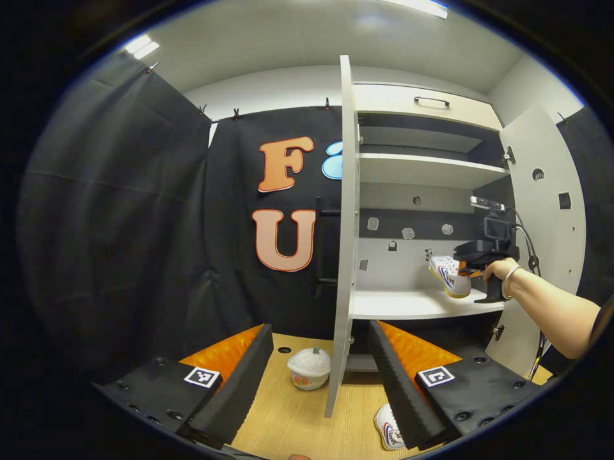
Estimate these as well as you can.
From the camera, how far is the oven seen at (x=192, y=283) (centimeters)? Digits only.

no oven in view

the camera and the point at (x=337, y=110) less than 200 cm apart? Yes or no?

yes

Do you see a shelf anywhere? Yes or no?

yes

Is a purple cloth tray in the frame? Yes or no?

no

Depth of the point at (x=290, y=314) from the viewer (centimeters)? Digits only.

90

